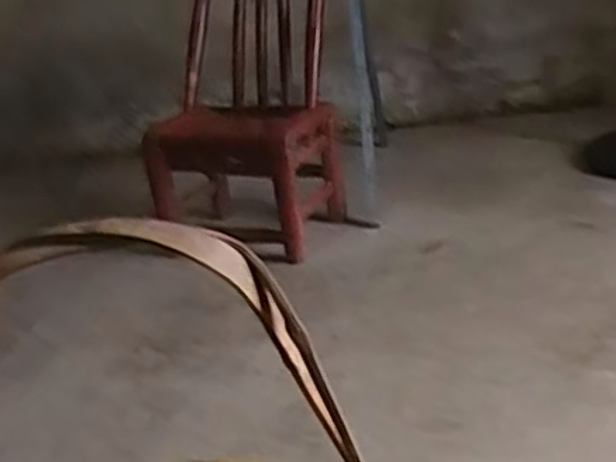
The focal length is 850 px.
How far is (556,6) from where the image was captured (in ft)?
7.675

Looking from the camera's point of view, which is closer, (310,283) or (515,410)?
(515,410)

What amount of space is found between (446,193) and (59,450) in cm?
107.2

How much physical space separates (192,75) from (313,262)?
497 mm

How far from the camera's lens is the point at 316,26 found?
1831mm

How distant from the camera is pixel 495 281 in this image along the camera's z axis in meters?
1.583

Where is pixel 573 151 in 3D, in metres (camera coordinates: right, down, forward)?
(0.653, -0.196, 2.088)

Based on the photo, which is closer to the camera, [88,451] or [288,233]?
[88,451]

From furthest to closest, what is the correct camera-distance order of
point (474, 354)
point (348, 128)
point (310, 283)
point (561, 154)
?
point (561, 154)
point (348, 128)
point (310, 283)
point (474, 354)

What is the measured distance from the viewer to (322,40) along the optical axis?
1839mm

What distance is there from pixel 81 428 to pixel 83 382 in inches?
2.77

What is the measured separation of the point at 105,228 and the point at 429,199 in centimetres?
153.2

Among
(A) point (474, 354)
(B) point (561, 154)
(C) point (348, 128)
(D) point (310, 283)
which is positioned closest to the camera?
(A) point (474, 354)

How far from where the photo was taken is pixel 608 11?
7.664 ft

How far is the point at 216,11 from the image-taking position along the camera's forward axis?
6.082 feet

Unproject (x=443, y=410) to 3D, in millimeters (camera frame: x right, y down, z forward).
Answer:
(204, 270, 1279)

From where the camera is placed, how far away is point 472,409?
1291mm

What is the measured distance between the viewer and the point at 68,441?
128.4 centimetres

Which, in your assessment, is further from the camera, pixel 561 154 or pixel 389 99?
pixel 389 99

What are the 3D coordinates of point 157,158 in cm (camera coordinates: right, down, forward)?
(-30.1, -14.5, 169.1)

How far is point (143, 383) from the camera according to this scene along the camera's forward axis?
1.459 m

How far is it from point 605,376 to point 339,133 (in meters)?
0.801

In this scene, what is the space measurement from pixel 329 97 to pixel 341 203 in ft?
0.773
